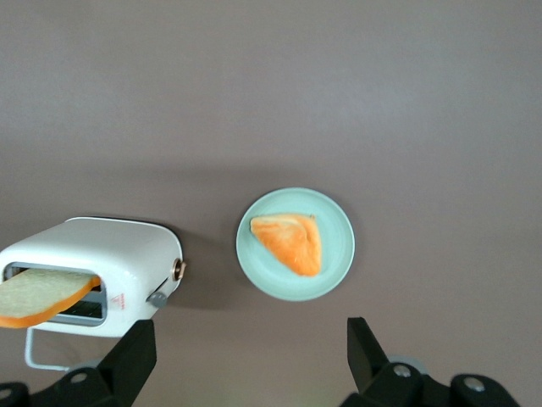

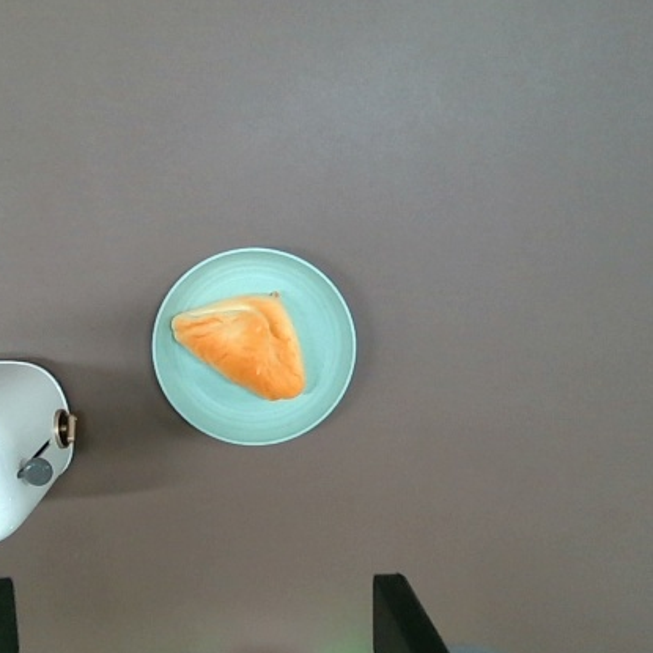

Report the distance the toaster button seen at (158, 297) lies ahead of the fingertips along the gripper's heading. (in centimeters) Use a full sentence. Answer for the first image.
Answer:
The approach-axis offset between the TCP and the toaster button seen at (158, 297) is 28.6 cm.
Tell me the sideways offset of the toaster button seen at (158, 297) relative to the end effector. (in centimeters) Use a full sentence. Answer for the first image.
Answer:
Relative to the jaws, the side-to-side position of the toaster button seen at (158, 297) is 15.4 cm left.
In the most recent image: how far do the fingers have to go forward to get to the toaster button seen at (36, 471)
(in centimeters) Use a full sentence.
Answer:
Measured along the approach axis, the fingertips are short of the toaster button seen at (36, 471) by 33.7 cm.
